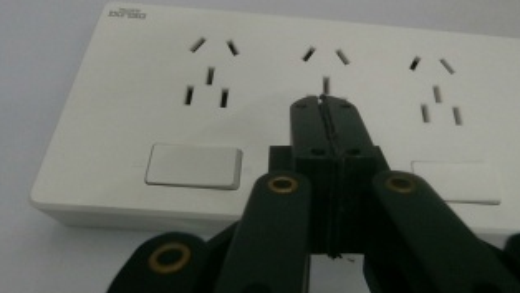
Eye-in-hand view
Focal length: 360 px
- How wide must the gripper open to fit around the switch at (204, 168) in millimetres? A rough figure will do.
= 13
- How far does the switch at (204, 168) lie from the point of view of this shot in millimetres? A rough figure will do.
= 116
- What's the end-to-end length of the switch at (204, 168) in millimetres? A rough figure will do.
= 29
